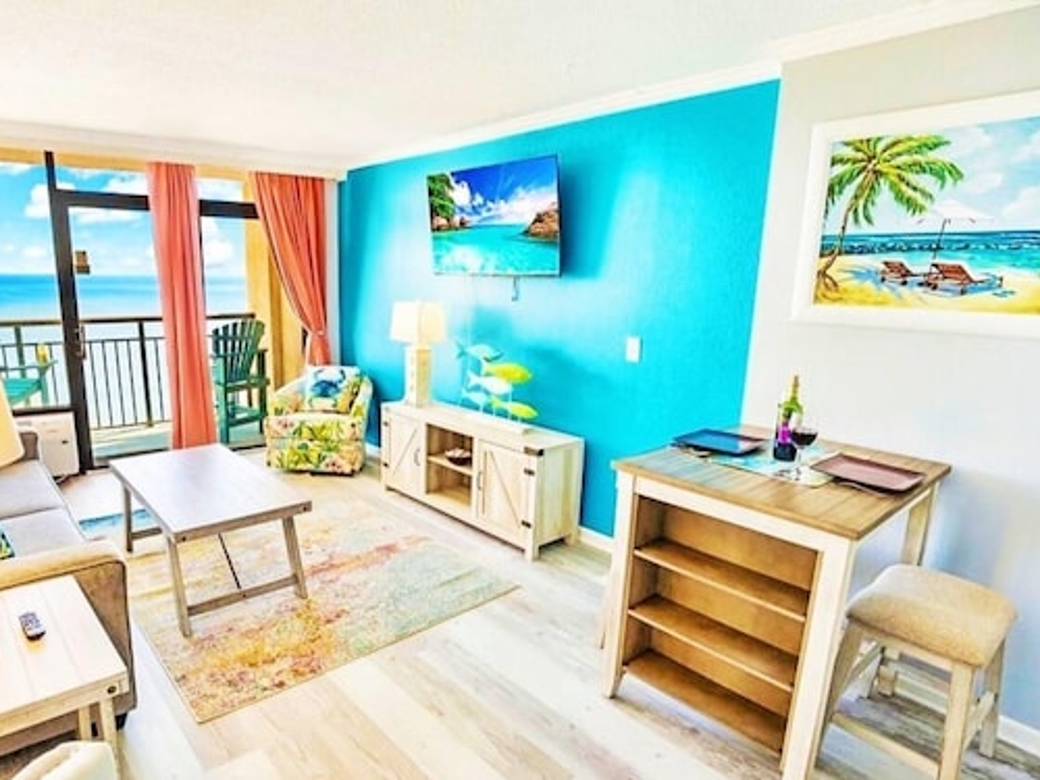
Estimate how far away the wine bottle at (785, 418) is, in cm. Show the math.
Endpoints: (795, 374), (783, 462)
Real size ≈ 29.4 cm
Apparent size = √((795 − 783)² + (462 − 374)²) = 89 px
Focal length ≈ 640 px
Distance from the camera = focal length × real size / apparent size = 640 × 29.4 / 89 = 211.4 cm
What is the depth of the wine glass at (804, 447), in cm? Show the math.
Endpoints: (803, 414), (810, 484)
Real size ≈ 22.4 cm
Apparent size = √((810 − 803)² + (484 − 414)²) = 70 px
Distance from the camera = focal length × real size / apparent size = 640 × 22.4 / 70 = 204.8 cm
